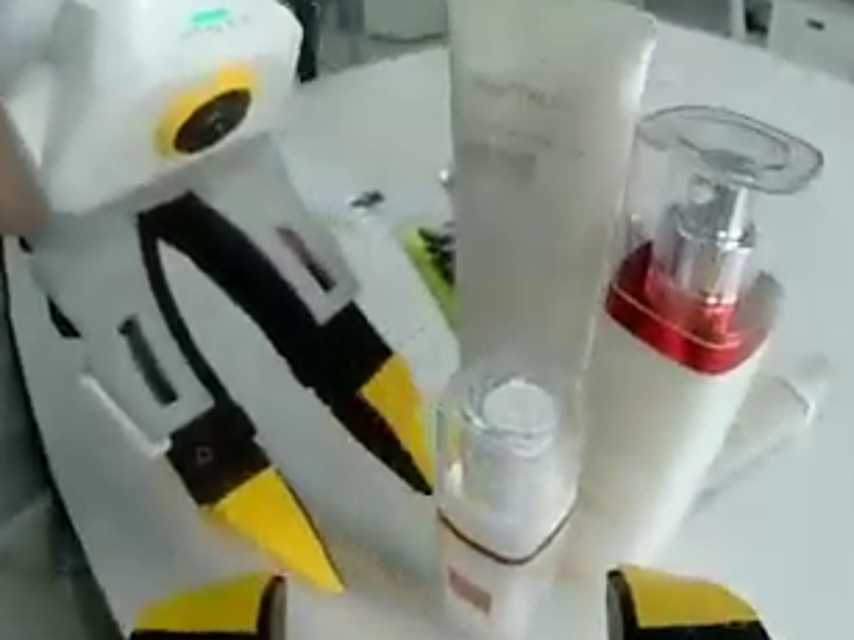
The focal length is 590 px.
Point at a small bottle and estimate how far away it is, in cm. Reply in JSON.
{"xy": [507, 427], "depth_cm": 11.9}
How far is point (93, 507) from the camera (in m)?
0.227
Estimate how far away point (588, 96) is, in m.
0.131
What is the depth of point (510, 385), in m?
0.123
